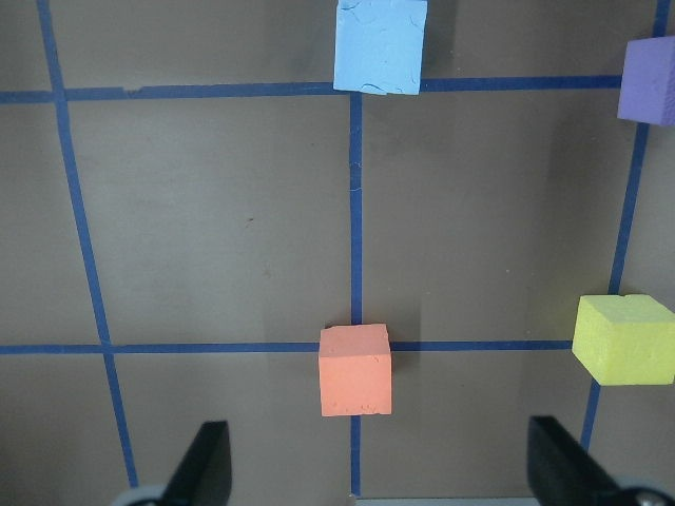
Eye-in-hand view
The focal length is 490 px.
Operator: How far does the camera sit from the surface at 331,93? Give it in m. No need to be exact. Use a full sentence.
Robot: The camera is separated from the surface at 331,93 by 0.40m.
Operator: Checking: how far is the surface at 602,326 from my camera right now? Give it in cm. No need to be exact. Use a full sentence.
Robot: The camera sees the surface at 602,326 at a depth of 41cm.
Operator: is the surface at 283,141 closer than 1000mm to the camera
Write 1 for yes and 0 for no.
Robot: 1
